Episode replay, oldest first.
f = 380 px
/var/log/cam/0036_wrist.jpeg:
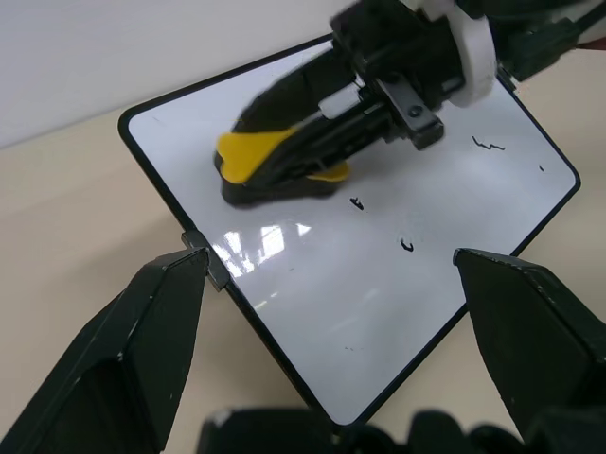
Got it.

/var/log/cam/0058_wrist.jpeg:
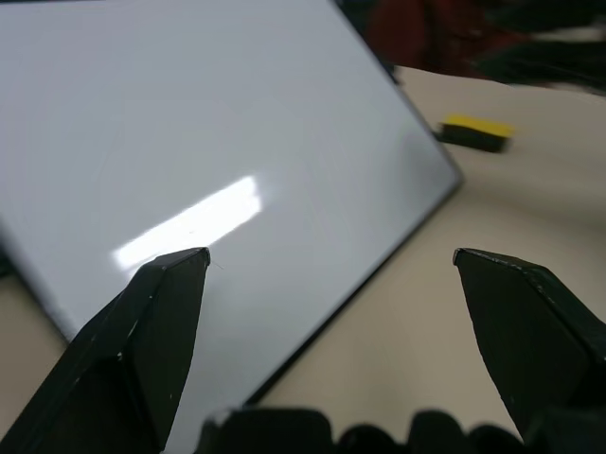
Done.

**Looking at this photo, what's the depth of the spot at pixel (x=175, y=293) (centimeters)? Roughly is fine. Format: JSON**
{"result_cm": 8}

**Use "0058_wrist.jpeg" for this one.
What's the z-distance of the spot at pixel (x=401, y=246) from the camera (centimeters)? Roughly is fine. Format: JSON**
{"result_cm": 29}

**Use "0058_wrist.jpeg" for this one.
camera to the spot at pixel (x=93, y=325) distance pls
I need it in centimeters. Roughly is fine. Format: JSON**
{"result_cm": 6}

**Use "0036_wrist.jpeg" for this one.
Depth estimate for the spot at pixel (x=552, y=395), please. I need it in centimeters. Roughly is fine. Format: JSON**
{"result_cm": 7}

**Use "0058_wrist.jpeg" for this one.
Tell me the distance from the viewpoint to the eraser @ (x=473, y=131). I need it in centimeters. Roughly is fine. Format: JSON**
{"result_cm": 40}

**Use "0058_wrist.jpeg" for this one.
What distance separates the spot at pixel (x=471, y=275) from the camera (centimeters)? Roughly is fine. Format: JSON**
{"result_cm": 10}

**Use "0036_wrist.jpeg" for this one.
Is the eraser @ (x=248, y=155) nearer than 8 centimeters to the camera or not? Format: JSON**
{"result": false}

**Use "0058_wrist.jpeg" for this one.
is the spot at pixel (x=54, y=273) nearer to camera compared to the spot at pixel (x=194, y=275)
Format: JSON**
{"result": false}

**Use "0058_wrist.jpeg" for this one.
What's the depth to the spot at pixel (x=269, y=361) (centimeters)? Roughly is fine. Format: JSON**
{"result_cm": 20}

